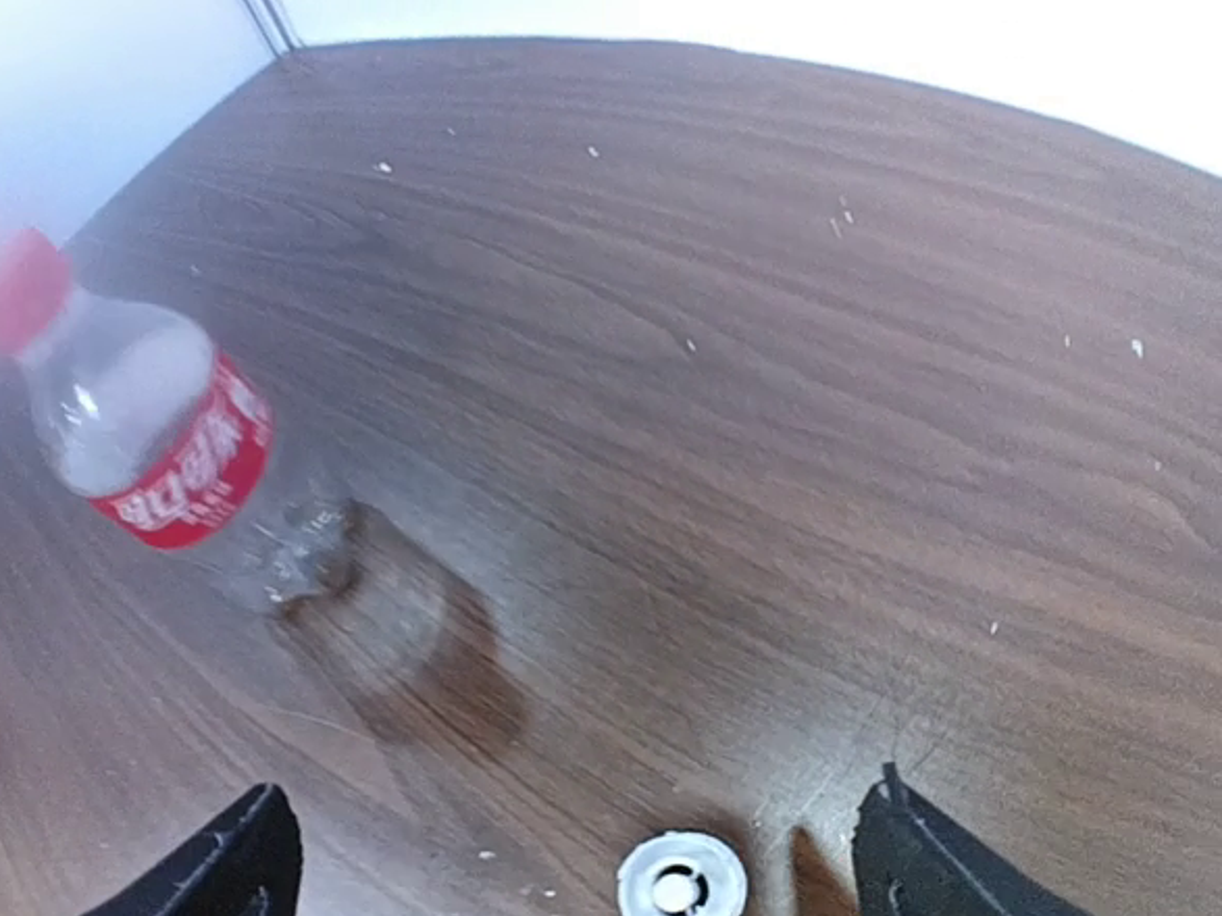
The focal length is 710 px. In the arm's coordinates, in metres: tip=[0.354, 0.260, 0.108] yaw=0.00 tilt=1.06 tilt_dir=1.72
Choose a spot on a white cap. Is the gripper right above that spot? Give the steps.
White cap: pixel (683, 879)
Spot straight below the gripper: (660, 859)
Offset right in the picture ≈ 0.006 m
Offset up in the picture ≈ -0.005 m
Picture right, in the arm's axes = (cos(yaw), sin(yaw)) = (cos(0.00), sin(0.00)) = (1.000, 0.000)
Picture up, in the arm's axes = (-sin(yaw), cos(yaw)) = (0.000, 1.000)
Move = offset right × picture right + offset up × picture up = 0.006 × (1.000, 0.000) + (-0.005) × (0.000, 1.000) = (0.006, -0.005) m
Target = tip + move = (0.354, 0.260) + (0.006, -0.005) = (0.360, 0.255) m
Length of the move = √(0.006² + (-0.005)²) = 0.008 m
Lined up (within 0.02 m)? 0.008 < 0.02, so yes
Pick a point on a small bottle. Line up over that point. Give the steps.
Small bottle: pixel (150, 421)
Spot straight below the gripper: (660, 859)
Offset right in the picture ≈ -0.109 m
Offset up in the picture ≈ 0.094 m
Picture right, in the arm's axes = (cos(yaw), sin(yaw)) = (cos(0.00), sin(0.00)) = (1.000, 0.000)
Picture up, in the arm's axes = (-sin(yaw), cos(yaw)) = (0.000, 1.000)
Move = offset right × picture right + offset up × picture up = -0.109 × (1.000, 0.000) + 0.094 × (0.000, 1.000) = (-0.109, 0.094) m
Target = tip + move = (0.354, 0.260) + (-0.109, 0.094) = (0.245, 0.354) m
Length of the move = √((-0.109)² + 0.094²) = 0.144 m
Lined up before the move (within 0.02 m)? 0.144 ≥ 0.02, so no
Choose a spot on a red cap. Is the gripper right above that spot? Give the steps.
Red cap: pixel (17, 296)
Spot straight below the gripper: (660, 859)
Offset right in the picture ≈ -0.117 m
Offset up in the picture ≈ 0.098 m
Picture right, in the arm's axes = (cos(yaw), sin(yaw)) = (cos(0.00), sin(0.00)) = (1.000, 0.000)
Picture up, in the arm's axes = (-sin(yaw), cos(yaw)) = (0.000, 1.000)
Move = offset right × picture right + offset up × picture up = -0.117 × (1.000, 0.000) + 0.098 × (0.000, 1.000) = (-0.117, 0.098) m
Target = tip + move = (0.354, 0.260) + (-0.117, 0.098) = (0.237, 0.358) m
Length of the move = √((-0.117)² + 0.098²) = 0.153 m
Lined up (within 0.02 m)? 0.153 ≥ 0.02, so no
